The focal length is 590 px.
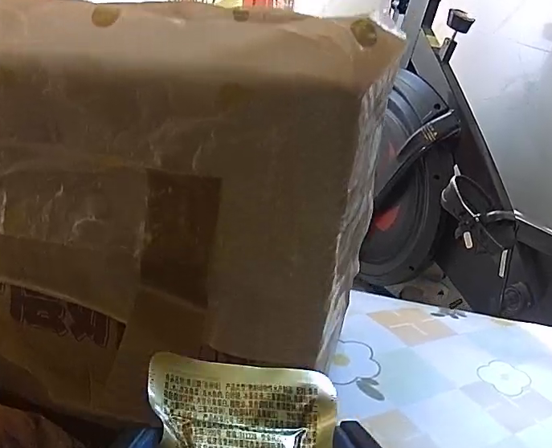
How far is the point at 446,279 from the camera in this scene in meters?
1.215

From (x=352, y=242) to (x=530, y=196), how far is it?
1191mm

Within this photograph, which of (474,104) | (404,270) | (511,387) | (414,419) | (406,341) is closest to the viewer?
(414,419)

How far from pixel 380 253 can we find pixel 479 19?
63.8 cm

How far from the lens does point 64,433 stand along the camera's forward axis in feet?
0.846

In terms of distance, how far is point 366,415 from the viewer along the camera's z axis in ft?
1.158

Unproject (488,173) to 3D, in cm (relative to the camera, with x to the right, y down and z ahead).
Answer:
(39.0, -9.9, 105.1)

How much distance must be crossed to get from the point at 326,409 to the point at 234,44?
0.118 metres

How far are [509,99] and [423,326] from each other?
1.045 m

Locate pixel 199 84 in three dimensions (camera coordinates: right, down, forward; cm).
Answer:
(-2.5, -4.6, 19.3)

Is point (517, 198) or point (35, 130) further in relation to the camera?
point (517, 198)

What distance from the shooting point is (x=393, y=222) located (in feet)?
4.255

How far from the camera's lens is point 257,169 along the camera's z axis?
0.667ft

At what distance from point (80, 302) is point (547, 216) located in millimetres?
1224

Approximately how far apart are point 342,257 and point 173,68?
9.1cm

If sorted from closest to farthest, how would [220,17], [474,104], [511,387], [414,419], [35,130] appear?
[220,17] → [35,130] → [414,419] → [511,387] → [474,104]

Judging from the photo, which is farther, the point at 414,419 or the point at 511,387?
the point at 511,387

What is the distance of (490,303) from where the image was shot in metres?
1.026

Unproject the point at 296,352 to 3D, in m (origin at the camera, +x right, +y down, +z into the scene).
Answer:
(0.008, 0.049, 0.227)

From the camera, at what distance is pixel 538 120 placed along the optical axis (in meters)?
1.257

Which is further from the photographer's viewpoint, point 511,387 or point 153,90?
point 511,387

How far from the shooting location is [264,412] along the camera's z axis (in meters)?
0.129

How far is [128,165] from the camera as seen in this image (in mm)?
212
